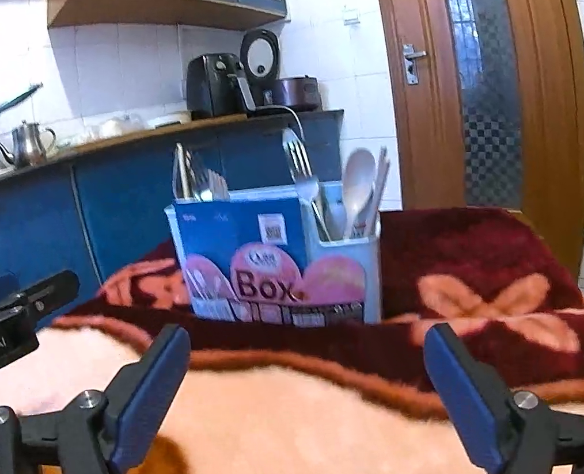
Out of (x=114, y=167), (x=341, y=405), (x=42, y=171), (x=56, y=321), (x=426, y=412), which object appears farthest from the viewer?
(x=114, y=167)

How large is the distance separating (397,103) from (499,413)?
1535 millimetres

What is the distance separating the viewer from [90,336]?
0.319m

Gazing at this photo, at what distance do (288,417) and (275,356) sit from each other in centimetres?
6.6

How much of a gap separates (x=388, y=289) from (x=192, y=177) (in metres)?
0.229

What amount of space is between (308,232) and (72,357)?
258 millimetres

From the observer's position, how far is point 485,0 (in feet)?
3.368

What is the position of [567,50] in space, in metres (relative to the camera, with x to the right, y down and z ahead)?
(1.060, -0.725, 0.914)

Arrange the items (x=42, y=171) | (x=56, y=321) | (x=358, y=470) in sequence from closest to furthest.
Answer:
1. (x=358, y=470)
2. (x=56, y=321)
3. (x=42, y=171)

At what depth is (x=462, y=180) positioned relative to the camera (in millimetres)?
1370

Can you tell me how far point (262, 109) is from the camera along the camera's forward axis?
141.2cm

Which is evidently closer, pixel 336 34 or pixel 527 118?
pixel 527 118

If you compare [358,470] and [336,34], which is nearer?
[358,470]

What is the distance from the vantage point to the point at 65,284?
171 mm

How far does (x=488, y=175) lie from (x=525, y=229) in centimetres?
105.9

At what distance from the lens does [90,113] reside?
112.7cm

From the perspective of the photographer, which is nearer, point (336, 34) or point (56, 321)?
point (56, 321)

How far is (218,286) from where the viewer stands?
0.315 m

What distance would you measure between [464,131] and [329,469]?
144.6 centimetres

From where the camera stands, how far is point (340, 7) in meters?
1.394

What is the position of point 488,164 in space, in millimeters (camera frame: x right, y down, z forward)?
(813, -300, 1288)

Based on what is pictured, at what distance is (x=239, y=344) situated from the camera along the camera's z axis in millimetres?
285

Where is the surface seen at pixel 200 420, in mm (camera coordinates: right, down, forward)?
(-61, 121, 207)
